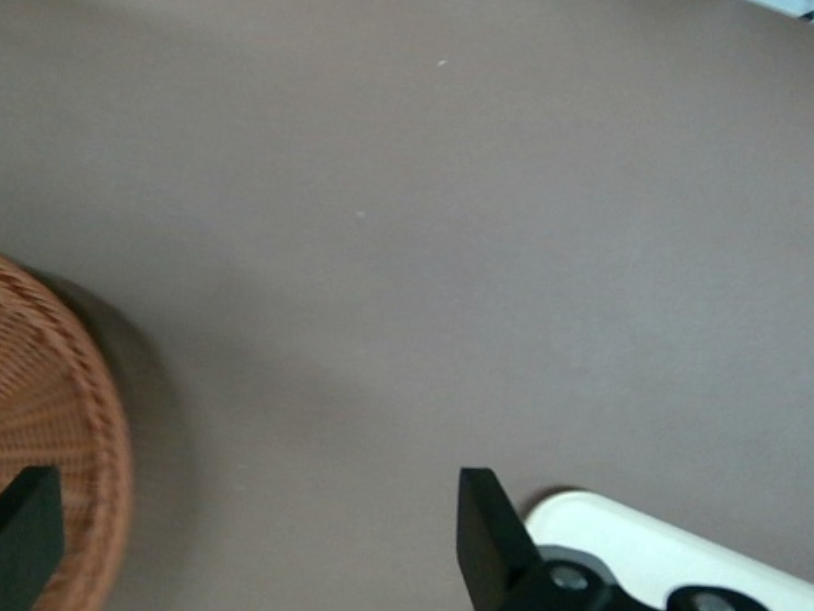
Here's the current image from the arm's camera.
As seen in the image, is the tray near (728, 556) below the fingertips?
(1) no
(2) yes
(2)
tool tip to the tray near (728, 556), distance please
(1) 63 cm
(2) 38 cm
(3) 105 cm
(2)
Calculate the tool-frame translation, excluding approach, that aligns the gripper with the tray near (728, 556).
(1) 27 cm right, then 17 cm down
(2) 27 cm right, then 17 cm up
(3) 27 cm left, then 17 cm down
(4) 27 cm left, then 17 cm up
(1)
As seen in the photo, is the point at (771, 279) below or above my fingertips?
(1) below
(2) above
(2)
